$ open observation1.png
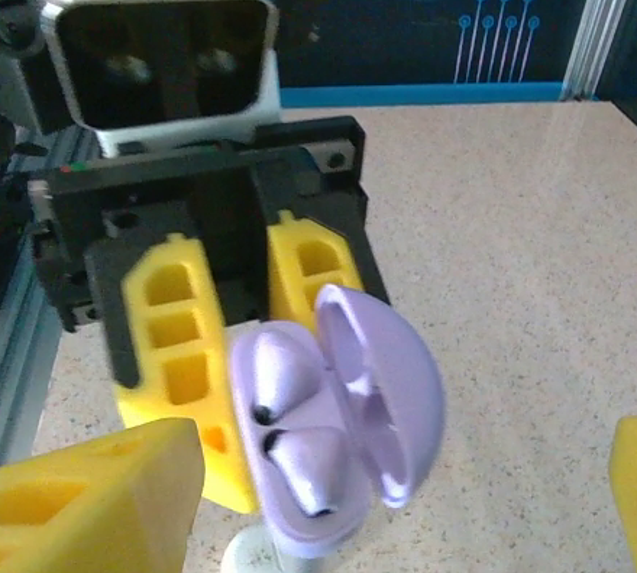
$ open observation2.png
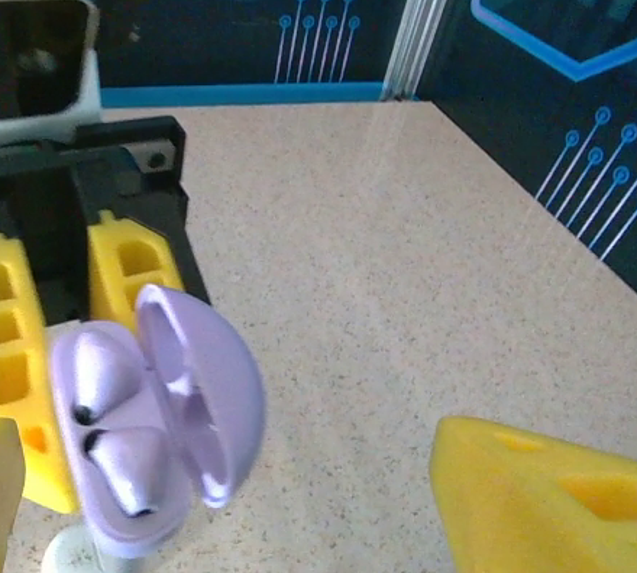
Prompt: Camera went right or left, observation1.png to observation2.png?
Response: right

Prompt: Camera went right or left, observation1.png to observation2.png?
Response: right

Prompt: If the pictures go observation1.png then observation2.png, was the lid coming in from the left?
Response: no

